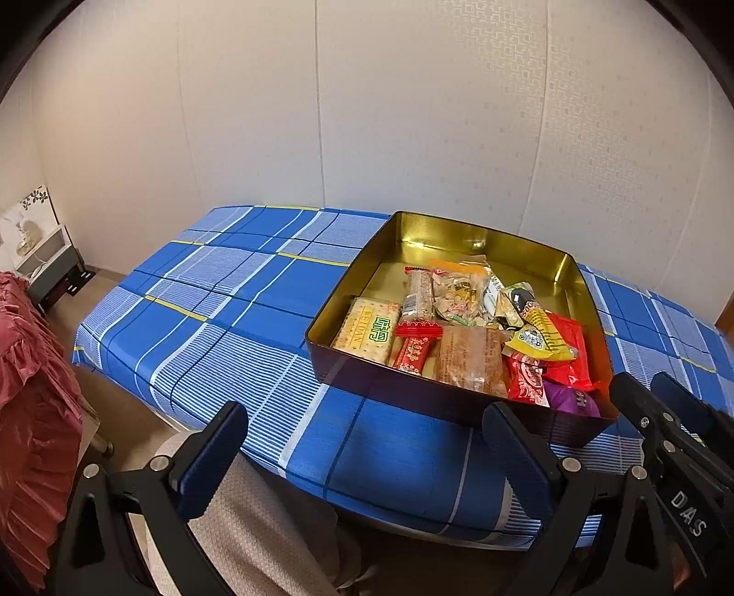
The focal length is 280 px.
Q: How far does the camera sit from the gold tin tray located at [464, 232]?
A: 14.7 inches
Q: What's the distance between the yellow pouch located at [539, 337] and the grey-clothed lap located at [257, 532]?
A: 10.9 inches
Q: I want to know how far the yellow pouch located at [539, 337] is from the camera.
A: 8.7 inches
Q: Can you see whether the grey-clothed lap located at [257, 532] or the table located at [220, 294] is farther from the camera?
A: The table
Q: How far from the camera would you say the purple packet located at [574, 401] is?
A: 6.9 inches
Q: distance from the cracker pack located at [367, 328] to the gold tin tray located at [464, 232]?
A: 8.8 inches
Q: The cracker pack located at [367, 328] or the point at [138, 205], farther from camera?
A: The point at [138, 205]
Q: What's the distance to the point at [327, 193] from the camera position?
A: 20.6 inches
